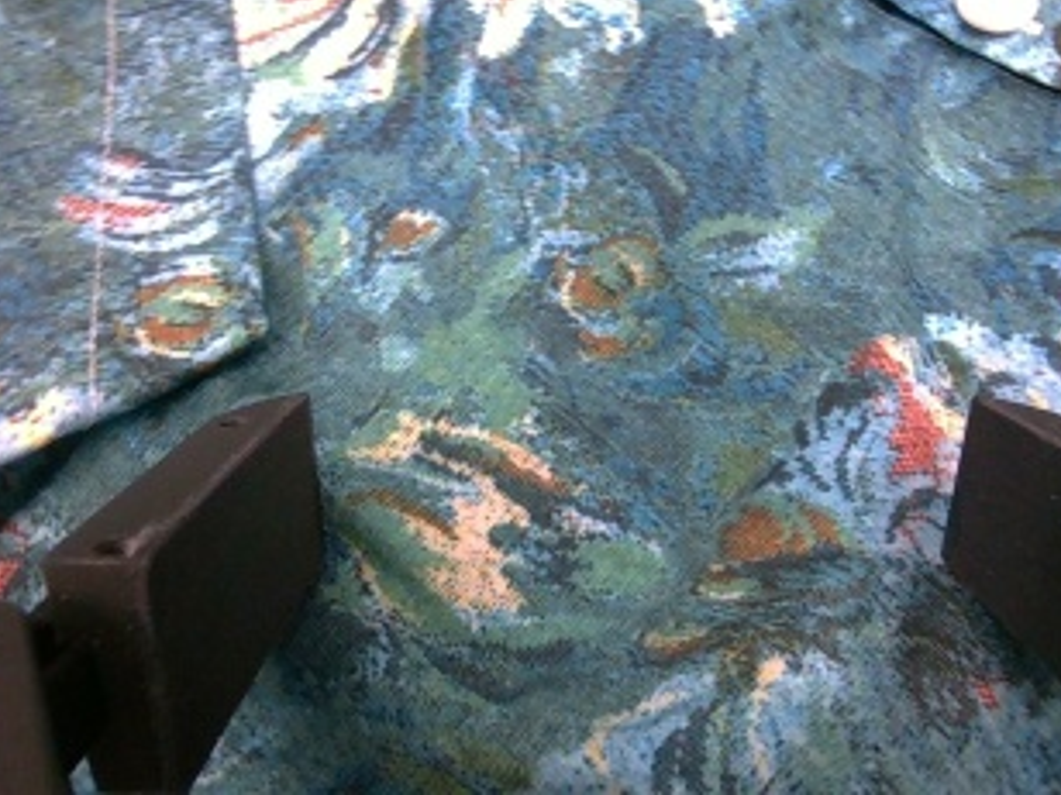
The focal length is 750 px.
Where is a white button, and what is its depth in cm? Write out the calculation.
Location: (1007, 15)
Edge pixels: (955, 1), (1038, 1)
Span in pixels = 1038 − 955 = 83 px
Real span ≈ 1.9 cm
Depth = focal length × real span ÷ span in pixels = 750 × 1.9 ÷ 83 = 17.2 cm
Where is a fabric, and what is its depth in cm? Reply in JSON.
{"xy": [683, 221], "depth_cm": 14.6}
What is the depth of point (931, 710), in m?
0.113
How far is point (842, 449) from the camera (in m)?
0.129
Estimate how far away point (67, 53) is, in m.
0.157
